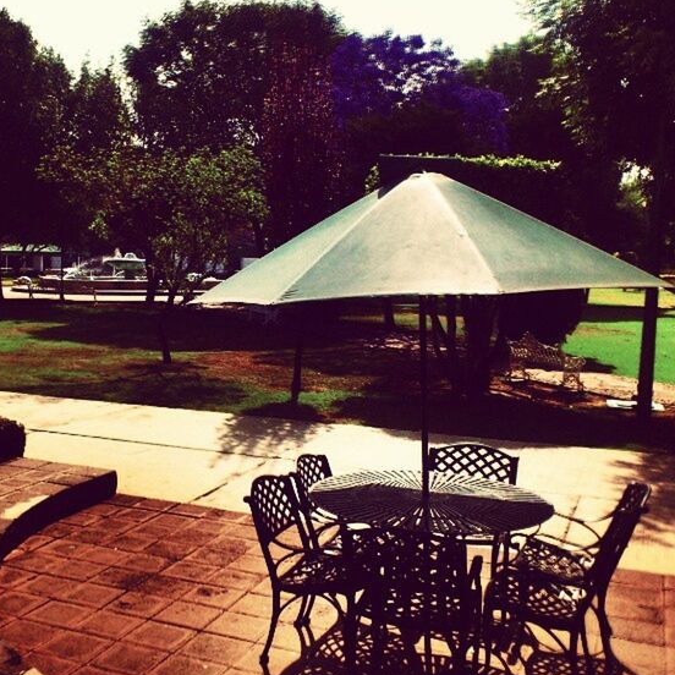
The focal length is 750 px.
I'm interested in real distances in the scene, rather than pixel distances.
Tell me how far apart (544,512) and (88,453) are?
598cm

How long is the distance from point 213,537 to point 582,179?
130ft

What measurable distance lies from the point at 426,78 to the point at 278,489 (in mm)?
36658

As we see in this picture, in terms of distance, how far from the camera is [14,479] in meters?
7.08

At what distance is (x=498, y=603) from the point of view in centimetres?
418

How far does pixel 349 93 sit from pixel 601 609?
34.4m

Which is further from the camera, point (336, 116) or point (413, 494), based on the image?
point (336, 116)

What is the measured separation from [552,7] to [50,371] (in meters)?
11.9

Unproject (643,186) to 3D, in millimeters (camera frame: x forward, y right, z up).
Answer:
(15630, 6329, 3123)

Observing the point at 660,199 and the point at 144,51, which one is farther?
the point at 144,51

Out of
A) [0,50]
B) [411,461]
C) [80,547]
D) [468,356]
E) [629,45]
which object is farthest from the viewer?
[0,50]

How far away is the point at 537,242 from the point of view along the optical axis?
428 centimetres

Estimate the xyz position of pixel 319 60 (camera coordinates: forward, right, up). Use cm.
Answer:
(2990, -71, 1105)

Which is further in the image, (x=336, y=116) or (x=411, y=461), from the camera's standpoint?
(x=336, y=116)

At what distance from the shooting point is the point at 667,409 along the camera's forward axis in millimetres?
13084

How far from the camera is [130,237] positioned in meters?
21.0

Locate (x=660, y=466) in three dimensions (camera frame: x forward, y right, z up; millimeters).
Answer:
(8977, 3823, -1524)

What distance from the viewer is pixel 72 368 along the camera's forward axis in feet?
53.3

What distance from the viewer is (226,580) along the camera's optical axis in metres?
5.53

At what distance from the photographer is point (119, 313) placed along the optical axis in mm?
30616

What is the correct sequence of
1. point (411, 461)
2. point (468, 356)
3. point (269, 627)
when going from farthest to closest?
1. point (468, 356)
2. point (411, 461)
3. point (269, 627)

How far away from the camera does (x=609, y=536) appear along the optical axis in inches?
162

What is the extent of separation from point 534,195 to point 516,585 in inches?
436
